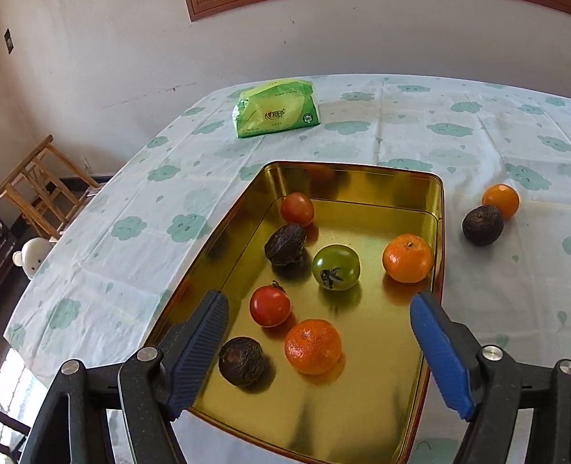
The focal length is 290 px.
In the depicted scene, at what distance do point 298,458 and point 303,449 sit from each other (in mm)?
47

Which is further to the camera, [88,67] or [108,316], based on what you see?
[88,67]

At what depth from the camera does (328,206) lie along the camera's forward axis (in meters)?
0.30

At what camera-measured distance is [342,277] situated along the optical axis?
21.1cm

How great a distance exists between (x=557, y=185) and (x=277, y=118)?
0.41 meters

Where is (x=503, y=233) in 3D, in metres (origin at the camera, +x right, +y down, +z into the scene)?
(0.207, 0.004, 0.224)

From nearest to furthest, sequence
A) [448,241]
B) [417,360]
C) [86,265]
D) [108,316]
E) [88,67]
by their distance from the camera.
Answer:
[417,360] → [448,241] → [108,316] → [86,265] → [88,67]

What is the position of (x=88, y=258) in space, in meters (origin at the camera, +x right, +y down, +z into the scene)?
(-0.272, 0.040, 0.337)

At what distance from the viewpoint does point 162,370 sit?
0.236 feet

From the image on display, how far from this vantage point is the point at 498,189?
0.23 metres

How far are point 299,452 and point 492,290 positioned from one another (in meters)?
0.19

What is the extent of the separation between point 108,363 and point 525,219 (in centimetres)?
43.8

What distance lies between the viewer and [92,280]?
305 millimetres

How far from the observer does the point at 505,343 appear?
0.16 metres

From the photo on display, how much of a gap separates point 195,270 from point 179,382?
156mm

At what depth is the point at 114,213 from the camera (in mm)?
399

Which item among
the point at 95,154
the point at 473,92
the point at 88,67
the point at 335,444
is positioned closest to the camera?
the point at 335,444

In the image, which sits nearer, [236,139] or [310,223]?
[310,223]

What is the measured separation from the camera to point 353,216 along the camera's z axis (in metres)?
0.28

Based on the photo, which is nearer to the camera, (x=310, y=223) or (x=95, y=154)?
(x=310, y=223)

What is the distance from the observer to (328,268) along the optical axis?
0.21 meters

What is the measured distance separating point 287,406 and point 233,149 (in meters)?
0.37

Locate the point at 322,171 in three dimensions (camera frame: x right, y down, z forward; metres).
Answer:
(0.035, -0.058, 0.277)
